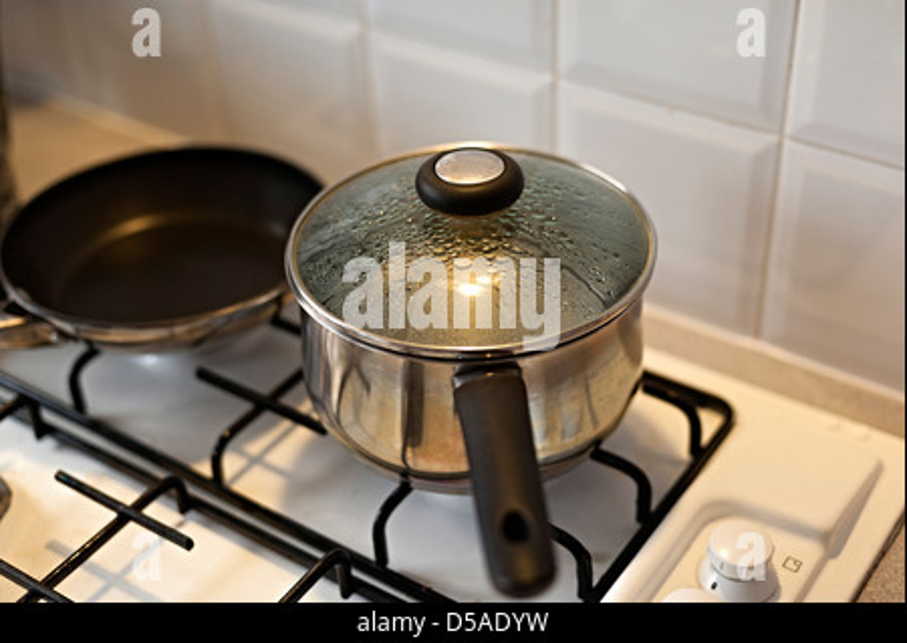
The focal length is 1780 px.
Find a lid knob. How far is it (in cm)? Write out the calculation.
Pixel: (470, 182)
Endpoints: (416, 182), (523, 180)
Span in pixels = sqrt((523 - 416)^2 + (182 - 180)^2) = 107 px
Real span: about 5.1 cm
Distance from the camera = focal length * real span / span in pixels = 1780 * 5.1 / 107 = 84.8 cm
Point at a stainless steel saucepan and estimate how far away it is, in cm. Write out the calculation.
Pixel: (476, 325)
Endpoints: (436, 152), (533, 591)
Span in pixels = sqrt((533 - 436)^2 + (591 - 152)^2) = 450 px
Real span: about 21.4 cm
Distance from the camera = focal length * real span / span in pixels = 1780 * 21.4 / 450 = 84.6 cm
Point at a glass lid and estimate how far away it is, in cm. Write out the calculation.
Pixel: (472, 250)
Endpoints: (287, 259), (654, 246)
Span in pixels = sqrt((654 - 287)^2 + (259 - 246)^2) = 367 px
Real span: about 17.6 cm
Distance from the camera = focal length * real span / span in pixels = 1780 * 17.6 / 367 = 85.4 cm
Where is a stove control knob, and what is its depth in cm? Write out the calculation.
Pixel: (740, 563)
Endpoints: (730, 521), (748, 601)
Span in pixels = sqrt((748 - 730)^2 + (601 - 521)^2) = 82 px
Real span: about 4.1 cm
Distance from the camera = focal length * real span / span in pixels = 1780 * 4.1 / 82 = 89.0 cm
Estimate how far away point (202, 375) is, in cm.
102.3
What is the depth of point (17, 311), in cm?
98.5
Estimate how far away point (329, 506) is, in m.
0.96
